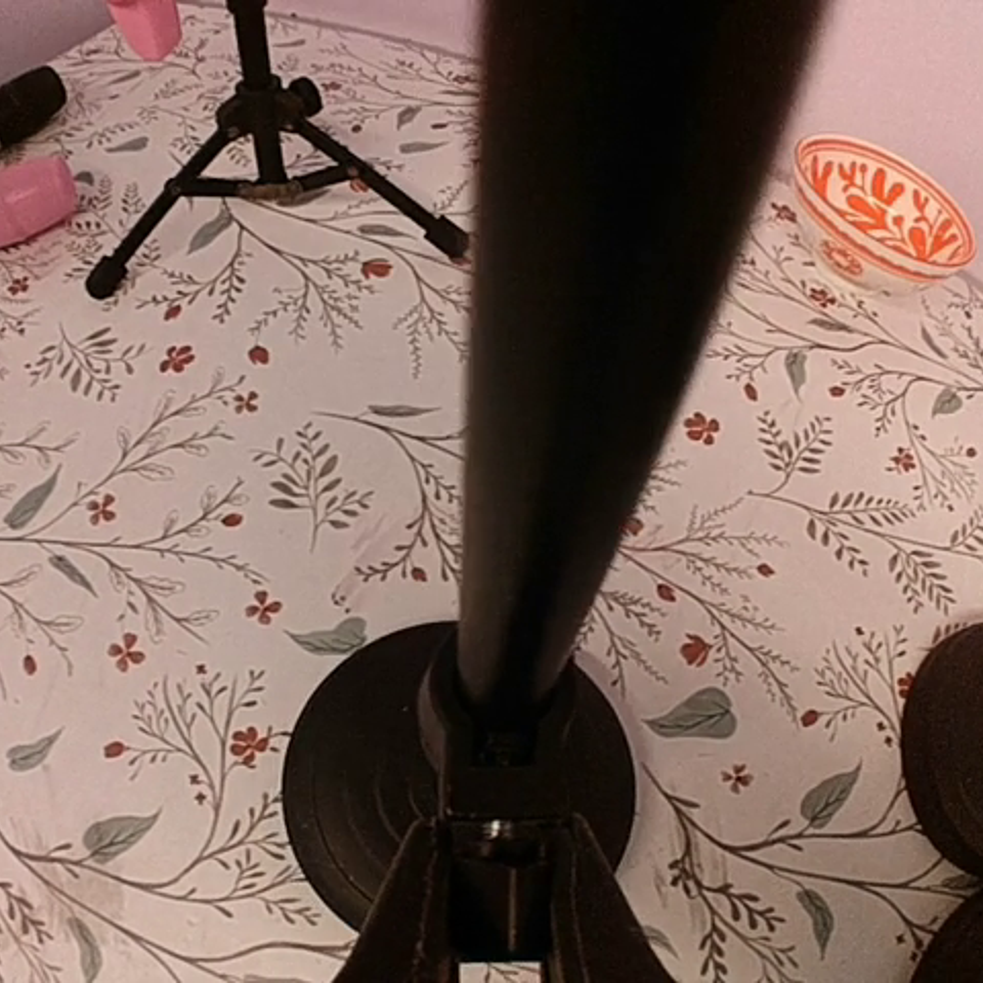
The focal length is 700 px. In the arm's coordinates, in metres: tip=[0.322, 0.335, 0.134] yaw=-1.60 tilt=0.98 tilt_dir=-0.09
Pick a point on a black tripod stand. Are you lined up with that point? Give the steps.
Black tripod stand: pixel (267, 107)
Where the gripper would land if it went straight down: (466, 855)
Error right in the picture: about -0.098 m
Error up in the picture: about 0.299 m
Picture right, in the arm's axes = (cos(yaw), sin(yaw)) = (cos(-1.60), sin(-1.60)) = (-0.029, -1.000)
Picture up, in the arm's axes = (-sin(yaw), cos(yaw)) = (1.000, -0.029)
Move = error right * picture right + error up * picture up = -0.098 * (-0.029, -1.000) + 0.299 * (1.000, -0.029) = (0.302, 0.089) m
Target = tip + move = (0.322, 0.335) + (0.302, 0.089) = (0.624, 0.424) m
Length of the move = sqrt(0.302^2 + 0.089^2) = 0.315 m
Lined up (within 0.02 m)? 0.315 >= 0.02, so no
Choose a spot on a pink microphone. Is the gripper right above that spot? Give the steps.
Pink microphone: pixel (152, 39)
Where the gripper would land if it went straight down: (466, 855)
Error right in the picture: about -0.124 m
Error up in the picture: about 0.246 m
Picture right, in the arm's axes = (cos(yaw), sin(yaw)) = (cos(-1.60), sin(-1.60)) = (-0.029, -1.000)
Picture up, in the arm's axes = (-sin(yaw), cos(yaw)) = (1.000, -0.029)
Move = error right * picture right + error up * picture up = -0.124 * (-0.029, -1.000) + 0.246 * (1.000, -0.029) = (0.250, 0.117) m
Target = tip + move = (0.322, 0.335) + (0.250, 0.117) = (0.572, 0.452) m
Length of the move = sqrt(0.250^2 + 0.117^2) = 0.276 m
Lined up (within 0.02 m)? 0.276 >= 0.02, so no
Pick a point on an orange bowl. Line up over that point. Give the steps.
Orange bowl: pixel (881, 224)
Where the gripper would land if it went straight down: (466, 855)
Error right in the picture: about 0.250 m
Error up in the picture: about 0.315 m
Picture right, in the arm's axes = (cos(yaw), sin(yaw)) = (cos(-1.60), sin(-1.60)) = (-0.029, -1.000)
Picture up, in the arm's axes = (-sin(yaw), cos(yaw)) = (1.000, -0.029)
Move = error right * picture right + error up * picture up = 0.250 * (-0.029, -1.000) + 0.315 * (1.000, -0.029) = (0.308, -0.259) m
Target = tip + move = (0.322, 0.335) + (0.308, -0.259) = (0.630, 0.076) m
Length of the move = sqrt(0.308^2 + (-0.259)^2) = 0.402 m
Lined up before moving (within 0.02 m)? 0.402 >= 0.02, so no
